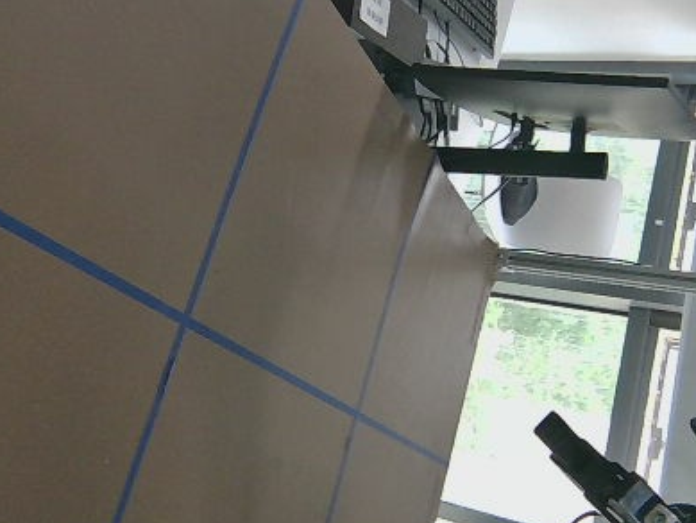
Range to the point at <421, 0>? 132.1cm
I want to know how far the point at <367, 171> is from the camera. 105.9cm
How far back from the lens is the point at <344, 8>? 105.6cm
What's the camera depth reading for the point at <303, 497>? 101.7cm
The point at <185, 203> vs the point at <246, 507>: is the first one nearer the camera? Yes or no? Yes
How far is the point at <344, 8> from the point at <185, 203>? 42.6cm
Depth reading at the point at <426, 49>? 131.9cm
